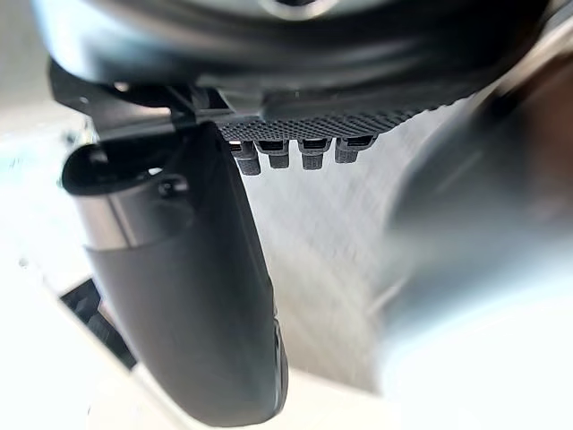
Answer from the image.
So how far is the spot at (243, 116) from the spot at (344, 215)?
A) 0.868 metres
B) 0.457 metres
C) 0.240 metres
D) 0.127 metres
A) 0.868 metres
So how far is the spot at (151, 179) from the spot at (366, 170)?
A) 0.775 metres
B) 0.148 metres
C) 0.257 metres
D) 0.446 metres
A) 0.775 metres
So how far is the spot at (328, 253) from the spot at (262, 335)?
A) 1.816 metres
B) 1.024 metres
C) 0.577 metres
B) 1.024 metres
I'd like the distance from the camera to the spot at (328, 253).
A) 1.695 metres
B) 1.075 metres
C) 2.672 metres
B) 1.075 metres
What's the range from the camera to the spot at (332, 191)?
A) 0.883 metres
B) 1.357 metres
A) 0.883 metres
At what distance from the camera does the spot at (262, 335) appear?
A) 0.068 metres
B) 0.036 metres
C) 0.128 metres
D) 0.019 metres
A) 0.068 metres
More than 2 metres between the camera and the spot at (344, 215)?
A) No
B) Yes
A) No
